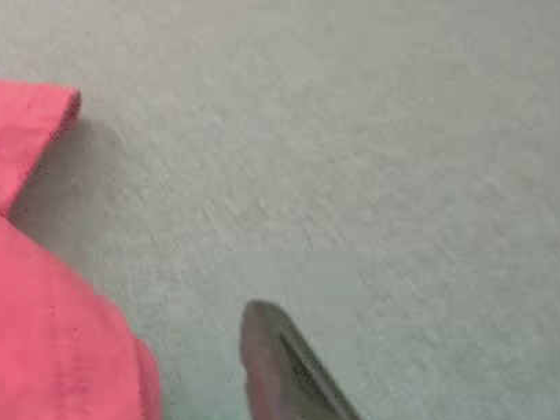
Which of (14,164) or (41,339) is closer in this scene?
(41,339)

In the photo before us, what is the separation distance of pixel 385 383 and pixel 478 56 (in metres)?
0.175

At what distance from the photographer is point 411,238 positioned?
21.3 cm

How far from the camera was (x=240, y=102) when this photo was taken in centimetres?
26.0

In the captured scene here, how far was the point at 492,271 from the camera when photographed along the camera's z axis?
20.7 cm

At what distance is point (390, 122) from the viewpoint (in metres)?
0.258

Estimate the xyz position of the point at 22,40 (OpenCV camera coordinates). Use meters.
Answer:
(-0.113, -0.077, 0.291)

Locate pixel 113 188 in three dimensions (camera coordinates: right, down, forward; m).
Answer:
(-0.052, -0.007, 0.213)

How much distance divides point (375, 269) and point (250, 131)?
0.072 meters

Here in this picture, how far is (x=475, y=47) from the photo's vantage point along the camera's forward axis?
312mm

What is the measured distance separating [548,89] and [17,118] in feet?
0.645

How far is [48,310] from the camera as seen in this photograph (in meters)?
0.147

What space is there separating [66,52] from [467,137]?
0.158 meters

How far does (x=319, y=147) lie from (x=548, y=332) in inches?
3.52

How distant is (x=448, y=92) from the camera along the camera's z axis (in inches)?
10.98

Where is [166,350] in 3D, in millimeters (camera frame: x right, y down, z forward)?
(-28, 36, 170)

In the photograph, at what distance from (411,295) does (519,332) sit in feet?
0.089

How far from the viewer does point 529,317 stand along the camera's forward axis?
0.196 metres

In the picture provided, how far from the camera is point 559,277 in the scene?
0.209 m
